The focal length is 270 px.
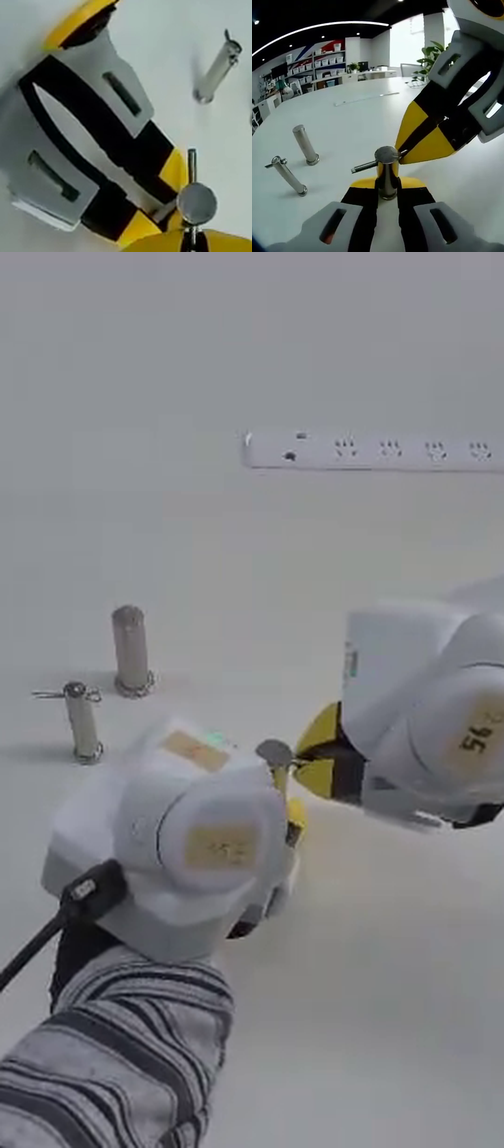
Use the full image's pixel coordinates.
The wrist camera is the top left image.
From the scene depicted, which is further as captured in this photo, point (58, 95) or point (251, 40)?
point (251, 40)

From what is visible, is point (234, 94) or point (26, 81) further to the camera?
point (234, 94)

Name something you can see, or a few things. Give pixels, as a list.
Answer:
- thin cotter pin (192,165)

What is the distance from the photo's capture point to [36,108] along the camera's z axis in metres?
0.11

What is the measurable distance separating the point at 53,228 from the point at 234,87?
0.20 m

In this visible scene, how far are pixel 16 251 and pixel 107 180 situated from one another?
0.280ft

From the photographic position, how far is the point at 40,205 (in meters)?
0.10

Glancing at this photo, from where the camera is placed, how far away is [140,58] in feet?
0.79

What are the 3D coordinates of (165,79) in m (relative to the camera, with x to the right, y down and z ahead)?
(0.034, -0.041, 0.232)

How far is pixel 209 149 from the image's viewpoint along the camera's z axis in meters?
0.20

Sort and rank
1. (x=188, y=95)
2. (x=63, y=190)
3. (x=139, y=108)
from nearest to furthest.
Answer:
(x=63, y=190)
(x=139, y=108)
(x=188, y=95)

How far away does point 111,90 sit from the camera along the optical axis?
0.13 metres

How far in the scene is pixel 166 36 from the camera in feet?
0.86

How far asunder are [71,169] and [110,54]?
56 mm

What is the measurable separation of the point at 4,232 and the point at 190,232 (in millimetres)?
115

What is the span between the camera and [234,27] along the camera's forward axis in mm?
292

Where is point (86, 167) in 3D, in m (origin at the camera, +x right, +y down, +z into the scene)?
(-0.018, 0.018, 0.118)

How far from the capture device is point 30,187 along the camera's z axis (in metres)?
0.10
